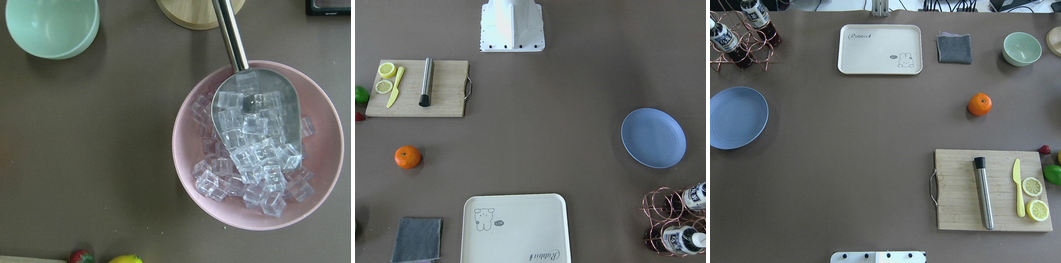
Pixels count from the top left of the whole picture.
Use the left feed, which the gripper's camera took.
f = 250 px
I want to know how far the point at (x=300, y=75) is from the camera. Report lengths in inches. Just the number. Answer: 11.8
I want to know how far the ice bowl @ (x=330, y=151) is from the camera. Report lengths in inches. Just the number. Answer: 12.2
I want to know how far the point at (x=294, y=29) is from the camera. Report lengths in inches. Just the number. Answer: 15.6
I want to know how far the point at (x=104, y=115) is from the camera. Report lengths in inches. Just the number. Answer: 16.1
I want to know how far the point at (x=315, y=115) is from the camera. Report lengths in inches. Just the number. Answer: 12.8
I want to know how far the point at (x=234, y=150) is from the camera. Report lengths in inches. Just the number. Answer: 12.2
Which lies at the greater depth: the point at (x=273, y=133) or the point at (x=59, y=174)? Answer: point at (x=59, y=174)
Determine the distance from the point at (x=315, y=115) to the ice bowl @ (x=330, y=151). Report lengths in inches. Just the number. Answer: 1.9
